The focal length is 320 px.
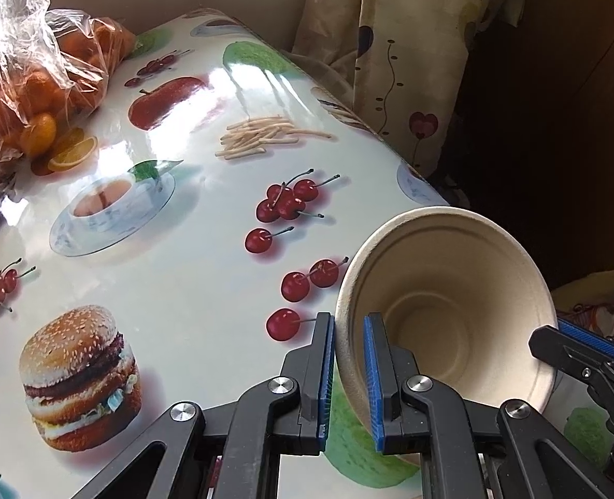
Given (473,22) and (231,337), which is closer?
(231,337)

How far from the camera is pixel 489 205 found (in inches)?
30.38

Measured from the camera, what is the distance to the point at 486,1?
27.3 cm

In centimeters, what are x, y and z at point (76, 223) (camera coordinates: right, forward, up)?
(-17.5, 19.4, 1.8)

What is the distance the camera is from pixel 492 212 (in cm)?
77.6

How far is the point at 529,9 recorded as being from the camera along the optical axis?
45.2 centimetres

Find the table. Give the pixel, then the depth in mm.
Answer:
[181, 268], 192 mm

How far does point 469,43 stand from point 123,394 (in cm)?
50.0

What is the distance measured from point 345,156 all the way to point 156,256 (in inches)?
6.36

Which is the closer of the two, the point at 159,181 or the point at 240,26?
the point at 159,181

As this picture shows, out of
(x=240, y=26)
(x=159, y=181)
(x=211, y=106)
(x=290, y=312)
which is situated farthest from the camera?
(x=240, y=26)

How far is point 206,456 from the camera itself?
0.219 feet

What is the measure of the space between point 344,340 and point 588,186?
80.3 centimetres

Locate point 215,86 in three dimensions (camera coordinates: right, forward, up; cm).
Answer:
(-9.5, 27.8, 16.0)

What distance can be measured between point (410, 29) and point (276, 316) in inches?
14.48

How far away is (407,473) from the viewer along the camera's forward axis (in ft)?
0.477

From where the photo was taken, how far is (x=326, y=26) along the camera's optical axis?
480 mm

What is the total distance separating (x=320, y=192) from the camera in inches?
9.03
